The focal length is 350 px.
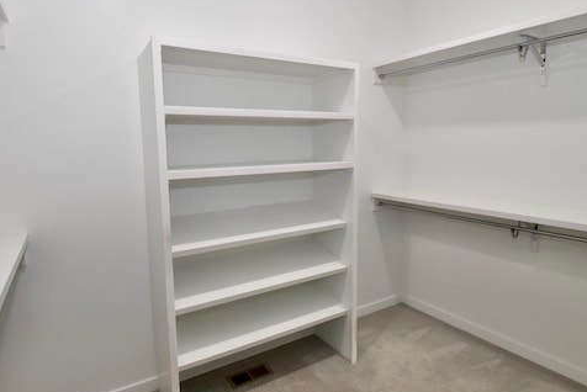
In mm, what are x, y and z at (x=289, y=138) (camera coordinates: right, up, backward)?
(-34, 379, -2307)

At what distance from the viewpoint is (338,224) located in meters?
2.08

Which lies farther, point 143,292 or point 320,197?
point 320,197

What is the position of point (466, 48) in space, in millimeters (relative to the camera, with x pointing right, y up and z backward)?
(1032, 886, -2156)

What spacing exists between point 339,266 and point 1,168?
1.78 meters

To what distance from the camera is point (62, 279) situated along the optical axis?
166 cm

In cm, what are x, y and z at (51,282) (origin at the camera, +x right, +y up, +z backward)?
(-117, -42, -163)

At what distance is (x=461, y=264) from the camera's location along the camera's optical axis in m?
2.60

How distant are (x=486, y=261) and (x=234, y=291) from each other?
174 centimetres

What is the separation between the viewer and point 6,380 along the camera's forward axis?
1576 millimetres

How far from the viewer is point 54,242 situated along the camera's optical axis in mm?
1624

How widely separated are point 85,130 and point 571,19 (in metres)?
2.30

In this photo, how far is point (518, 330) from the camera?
7.61ft

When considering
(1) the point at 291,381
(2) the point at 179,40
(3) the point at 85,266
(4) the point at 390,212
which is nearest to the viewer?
(2) the point at 179,40

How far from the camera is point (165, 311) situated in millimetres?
1591

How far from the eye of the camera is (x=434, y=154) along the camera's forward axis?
8.85ft

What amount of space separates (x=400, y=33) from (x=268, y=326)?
236 centimetres

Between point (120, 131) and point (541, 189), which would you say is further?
point (541, 189)

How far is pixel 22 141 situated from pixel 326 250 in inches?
69.1

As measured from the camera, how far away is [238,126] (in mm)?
2091

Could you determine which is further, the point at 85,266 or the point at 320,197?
the point at 320,197

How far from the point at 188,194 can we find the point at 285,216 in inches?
22.9

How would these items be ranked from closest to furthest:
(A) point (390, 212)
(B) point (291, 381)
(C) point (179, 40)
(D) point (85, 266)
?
(C) point (179, 40) → (D) point (85, 266) → (B) point (291, 381) → (A) point (390, 212)
